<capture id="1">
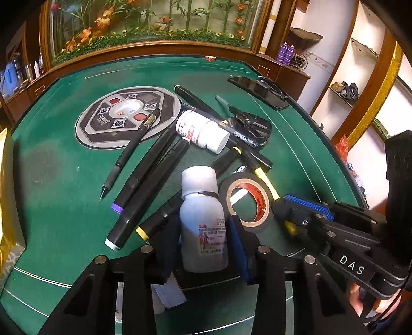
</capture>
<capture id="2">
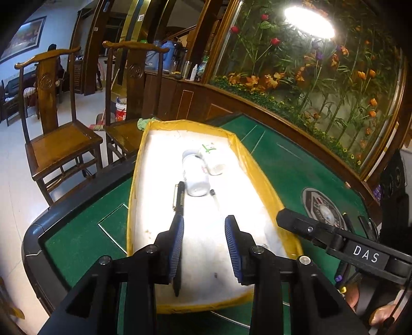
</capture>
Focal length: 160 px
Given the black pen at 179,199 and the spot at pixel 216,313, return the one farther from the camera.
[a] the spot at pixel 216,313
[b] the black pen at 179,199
[b]
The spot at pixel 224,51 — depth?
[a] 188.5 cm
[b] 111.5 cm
[b]
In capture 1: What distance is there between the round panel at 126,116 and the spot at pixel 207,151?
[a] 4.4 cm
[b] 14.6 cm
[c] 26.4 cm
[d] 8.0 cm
[b]
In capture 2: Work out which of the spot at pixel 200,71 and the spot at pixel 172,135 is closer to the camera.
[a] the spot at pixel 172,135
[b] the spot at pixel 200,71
[a]
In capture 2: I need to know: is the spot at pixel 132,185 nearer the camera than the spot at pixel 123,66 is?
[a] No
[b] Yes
[b]
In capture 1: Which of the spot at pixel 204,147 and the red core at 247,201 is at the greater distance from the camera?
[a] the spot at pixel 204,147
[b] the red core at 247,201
[a]
